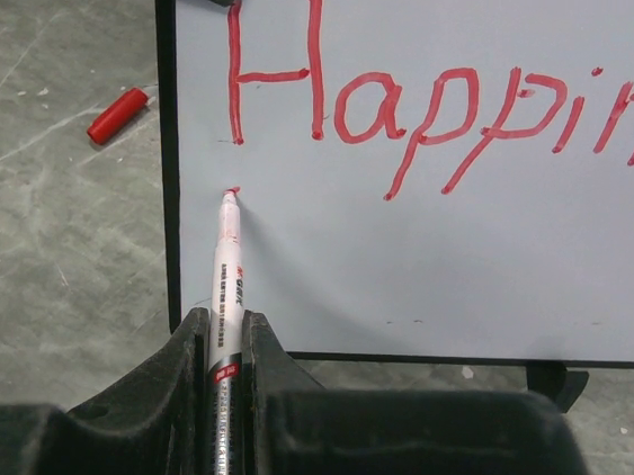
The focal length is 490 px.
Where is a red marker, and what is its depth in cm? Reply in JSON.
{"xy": [123, 109], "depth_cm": 29.8}
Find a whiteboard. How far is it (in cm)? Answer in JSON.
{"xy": [530, 254], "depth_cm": 21.0}
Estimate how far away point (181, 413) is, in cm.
9.2
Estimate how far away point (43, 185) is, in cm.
29.1
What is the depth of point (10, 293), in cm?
27.3
